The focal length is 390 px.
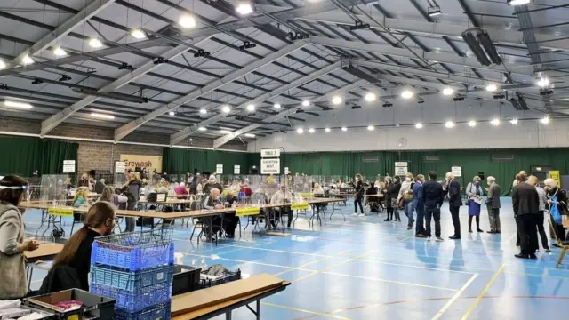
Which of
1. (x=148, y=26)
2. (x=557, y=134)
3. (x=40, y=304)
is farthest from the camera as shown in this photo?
(x=557, y=134)

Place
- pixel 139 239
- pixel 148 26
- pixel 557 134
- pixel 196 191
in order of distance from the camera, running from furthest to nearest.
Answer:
1. pixel 557 134
2. pixel 196 191
3. pixel 148 26
4. pixel 139 239

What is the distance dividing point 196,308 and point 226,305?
0.21 m

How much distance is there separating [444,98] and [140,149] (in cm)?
1841

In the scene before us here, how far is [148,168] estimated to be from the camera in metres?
23.3

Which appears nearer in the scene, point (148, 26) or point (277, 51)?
point (148, 26)

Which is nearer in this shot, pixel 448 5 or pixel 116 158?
pixel 448 5

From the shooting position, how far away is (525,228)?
670 centimetres

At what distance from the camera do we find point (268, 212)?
10398mm

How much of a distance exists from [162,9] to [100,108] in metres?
9.85

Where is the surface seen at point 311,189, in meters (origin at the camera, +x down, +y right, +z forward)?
(1.24, 1.13, 16.19)

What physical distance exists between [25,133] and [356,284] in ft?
61.3

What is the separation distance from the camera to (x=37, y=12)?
9906mm

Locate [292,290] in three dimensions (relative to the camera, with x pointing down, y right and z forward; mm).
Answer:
(1630, 95, 4859)

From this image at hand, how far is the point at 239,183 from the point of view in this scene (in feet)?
51.4

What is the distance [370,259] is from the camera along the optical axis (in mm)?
6773

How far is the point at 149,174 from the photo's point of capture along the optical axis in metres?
20.3

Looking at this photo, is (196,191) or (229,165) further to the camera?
(229,165)

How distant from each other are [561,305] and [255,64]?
13.4 metres

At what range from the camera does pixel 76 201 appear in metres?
8.81

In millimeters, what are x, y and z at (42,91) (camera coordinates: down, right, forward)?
(-2773, -9751, 15633)

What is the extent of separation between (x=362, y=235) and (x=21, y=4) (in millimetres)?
10147

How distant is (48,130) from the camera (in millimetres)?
18656
